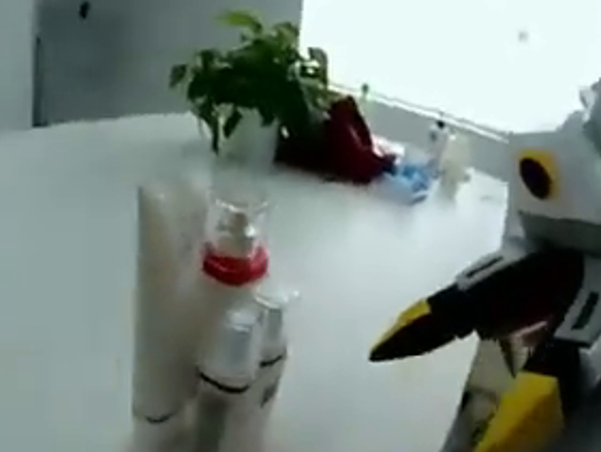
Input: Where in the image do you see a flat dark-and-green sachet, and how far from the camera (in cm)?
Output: This image doesn't seem to have a flat dark-and-green sachet in it.
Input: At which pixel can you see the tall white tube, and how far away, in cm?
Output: 161,300, 22.1cm
